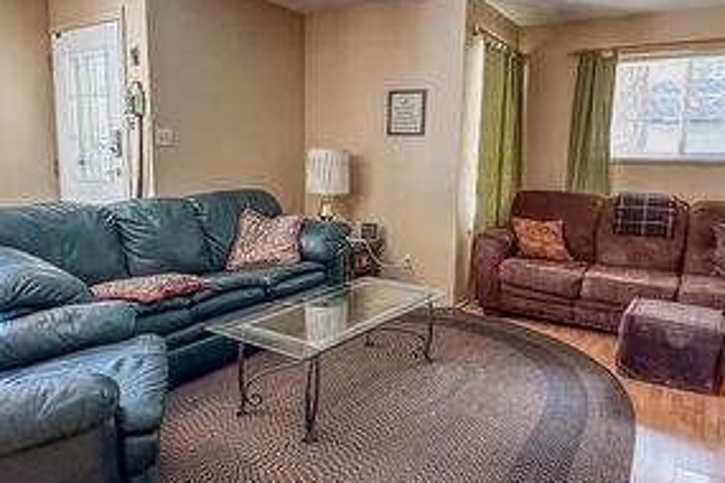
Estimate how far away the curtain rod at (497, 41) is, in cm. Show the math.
Endpoints: (474, 28), (522, 53)
True size ≈ 40.4 cm
Size in the image = sqrt((522 - 474)^2 + (53 - 28)^2) = 54 px
Focal length ≈ 530 px
Depth = focal length * true size / size in the image = 530 * 40.4 / 54 = 396.5 cm
